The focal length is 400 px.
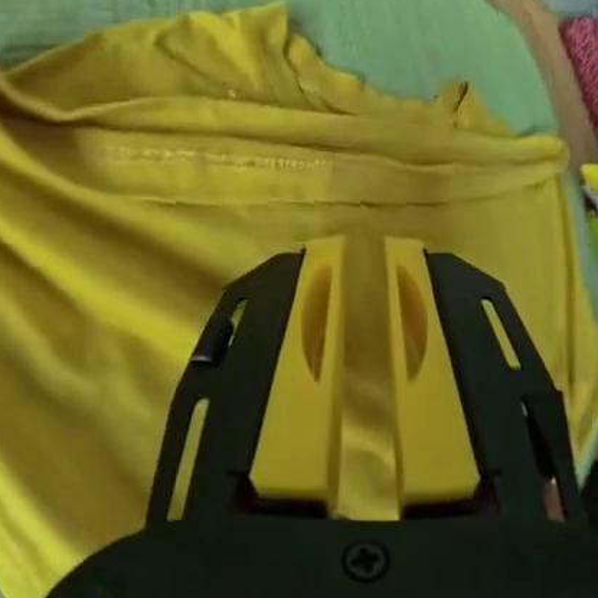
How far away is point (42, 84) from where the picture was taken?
0.126 metres

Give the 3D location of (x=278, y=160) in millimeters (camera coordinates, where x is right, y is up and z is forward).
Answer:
(-11, 66, 188)

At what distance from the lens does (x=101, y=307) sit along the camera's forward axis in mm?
134

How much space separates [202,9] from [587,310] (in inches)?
20.42

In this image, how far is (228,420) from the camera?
0.252 ft

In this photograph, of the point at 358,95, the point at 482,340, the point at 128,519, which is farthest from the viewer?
the point at 358,95

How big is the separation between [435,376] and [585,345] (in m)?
0.457

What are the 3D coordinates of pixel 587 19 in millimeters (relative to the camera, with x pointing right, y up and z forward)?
(745, 740, 721)

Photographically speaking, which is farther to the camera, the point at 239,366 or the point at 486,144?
the point at 486,144

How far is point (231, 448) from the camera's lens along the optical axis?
0.072 metres

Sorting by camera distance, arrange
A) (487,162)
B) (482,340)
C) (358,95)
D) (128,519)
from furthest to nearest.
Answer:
(487,162) > (358,95) > (128,519) > (482,340)

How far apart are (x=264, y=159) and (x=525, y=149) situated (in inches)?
14.13

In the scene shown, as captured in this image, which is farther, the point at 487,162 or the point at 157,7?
the point at 487,162

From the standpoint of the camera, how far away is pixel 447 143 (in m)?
0.289

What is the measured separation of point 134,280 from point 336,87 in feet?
0.556

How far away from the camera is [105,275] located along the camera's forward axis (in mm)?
134

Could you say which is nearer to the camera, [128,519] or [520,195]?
[128,519]

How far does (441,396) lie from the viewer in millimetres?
75

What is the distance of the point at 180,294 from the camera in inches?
5.98

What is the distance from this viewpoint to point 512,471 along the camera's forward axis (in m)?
0.061

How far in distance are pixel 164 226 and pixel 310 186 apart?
3.11 inches

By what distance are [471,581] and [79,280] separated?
135mm

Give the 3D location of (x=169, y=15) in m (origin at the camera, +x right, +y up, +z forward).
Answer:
(-0.072, 0.139, 0.169)
